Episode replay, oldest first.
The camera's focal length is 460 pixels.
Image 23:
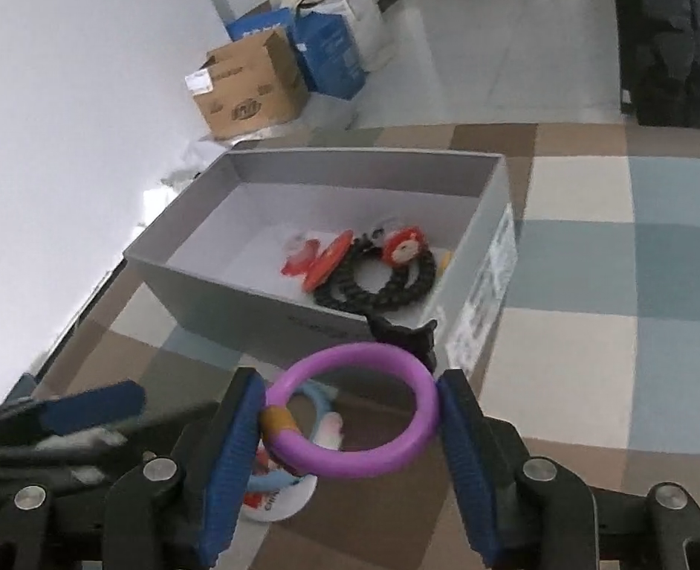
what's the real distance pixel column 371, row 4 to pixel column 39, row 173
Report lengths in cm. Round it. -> ~123 centimeters
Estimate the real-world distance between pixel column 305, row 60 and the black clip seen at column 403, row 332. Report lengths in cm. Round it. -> ~129 centimeters
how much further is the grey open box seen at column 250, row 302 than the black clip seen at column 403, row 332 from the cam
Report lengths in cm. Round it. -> ~4 centimeters
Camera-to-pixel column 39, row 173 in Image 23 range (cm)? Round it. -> ~87 centimeters
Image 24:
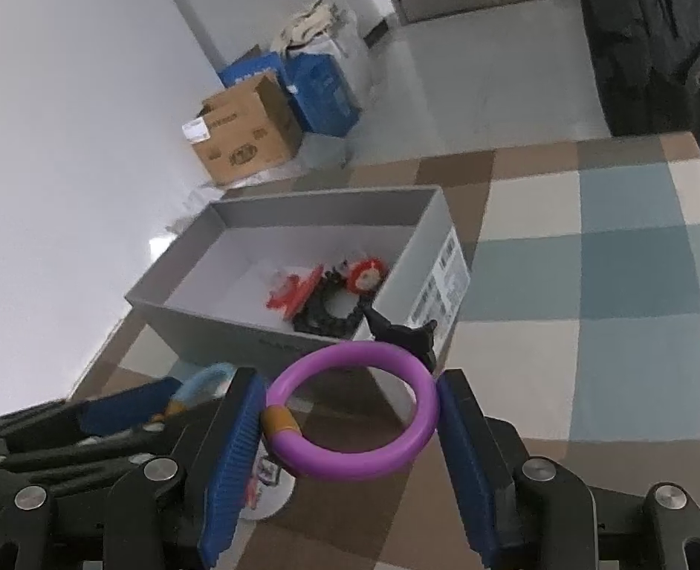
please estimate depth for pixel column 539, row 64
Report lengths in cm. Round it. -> ~138 centimeters
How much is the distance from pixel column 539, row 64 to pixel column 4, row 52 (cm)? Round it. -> ~164 centimeters
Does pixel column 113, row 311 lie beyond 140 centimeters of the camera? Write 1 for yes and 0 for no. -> 0
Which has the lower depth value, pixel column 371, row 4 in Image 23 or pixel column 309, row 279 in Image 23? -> pixel column 309, row 279 in Image 23
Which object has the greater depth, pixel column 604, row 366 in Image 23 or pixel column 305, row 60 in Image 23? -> pixel column 305, row 60 in Image 23
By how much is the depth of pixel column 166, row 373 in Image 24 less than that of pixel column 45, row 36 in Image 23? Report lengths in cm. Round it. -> 49 centimeters
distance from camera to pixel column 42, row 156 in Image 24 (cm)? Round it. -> ~91 centimeters
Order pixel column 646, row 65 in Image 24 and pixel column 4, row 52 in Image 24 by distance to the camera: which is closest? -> pixel column 646, row 65 in Image 24
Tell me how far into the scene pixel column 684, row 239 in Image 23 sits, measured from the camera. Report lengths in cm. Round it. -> ~19 centimeters
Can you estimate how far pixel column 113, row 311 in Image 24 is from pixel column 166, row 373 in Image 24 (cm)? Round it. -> ~94 centimeters
